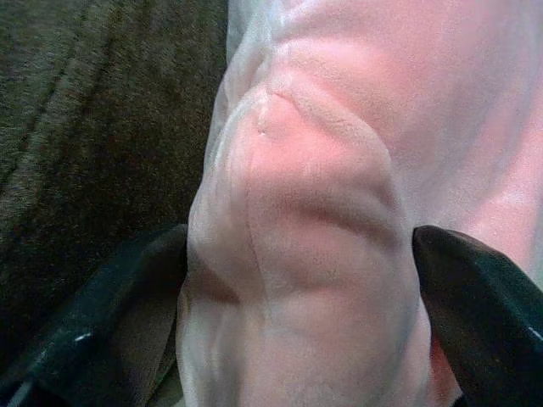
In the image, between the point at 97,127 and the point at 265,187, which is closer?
the point at 265,187

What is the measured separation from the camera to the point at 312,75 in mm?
78

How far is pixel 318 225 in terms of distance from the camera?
7.2 cm

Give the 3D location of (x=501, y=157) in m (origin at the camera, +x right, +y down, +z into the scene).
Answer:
(0.076, -0.016, 0.115)

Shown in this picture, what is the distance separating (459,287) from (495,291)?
10 millimetres

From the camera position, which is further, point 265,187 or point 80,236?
point 80,236

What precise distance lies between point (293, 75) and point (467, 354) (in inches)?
2.83

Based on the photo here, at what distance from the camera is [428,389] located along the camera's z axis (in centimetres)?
8.6

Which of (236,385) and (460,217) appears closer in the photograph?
(236,385)

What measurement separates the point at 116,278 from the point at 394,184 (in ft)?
0.205

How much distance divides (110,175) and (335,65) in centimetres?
7.3

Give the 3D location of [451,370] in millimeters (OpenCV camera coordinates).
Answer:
(40, 37, 77)

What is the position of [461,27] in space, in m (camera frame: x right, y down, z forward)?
(0.049, -0.047, 0.090)

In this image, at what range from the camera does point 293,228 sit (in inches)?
2.82

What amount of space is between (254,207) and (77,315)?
3.7cm

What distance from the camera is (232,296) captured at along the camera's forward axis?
8.3 centimetres

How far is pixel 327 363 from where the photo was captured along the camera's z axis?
0.071 meters

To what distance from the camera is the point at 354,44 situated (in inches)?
3.21

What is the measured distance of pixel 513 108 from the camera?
0.115 meters

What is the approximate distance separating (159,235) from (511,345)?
7.3cm

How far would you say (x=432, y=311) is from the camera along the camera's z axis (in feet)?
0.269
